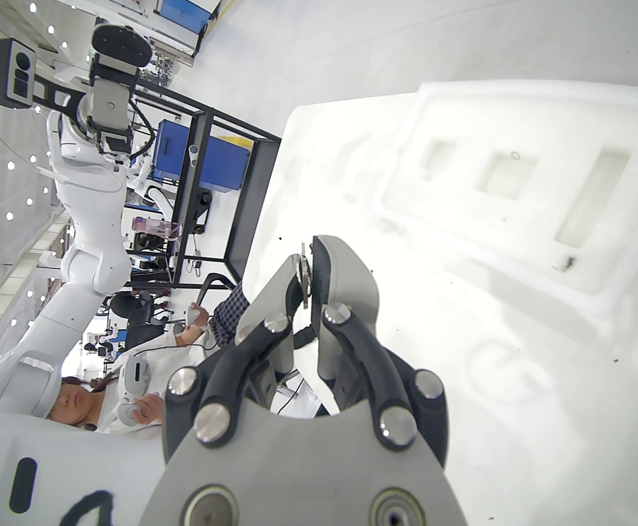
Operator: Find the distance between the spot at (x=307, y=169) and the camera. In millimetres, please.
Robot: 619 mm
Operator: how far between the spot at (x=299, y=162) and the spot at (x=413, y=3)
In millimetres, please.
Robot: 1206 mm
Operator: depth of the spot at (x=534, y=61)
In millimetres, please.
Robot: 725 mm
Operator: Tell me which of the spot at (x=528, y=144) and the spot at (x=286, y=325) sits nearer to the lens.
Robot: The spot at (x=286, y=325)
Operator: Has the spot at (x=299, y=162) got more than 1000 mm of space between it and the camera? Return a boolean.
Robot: False
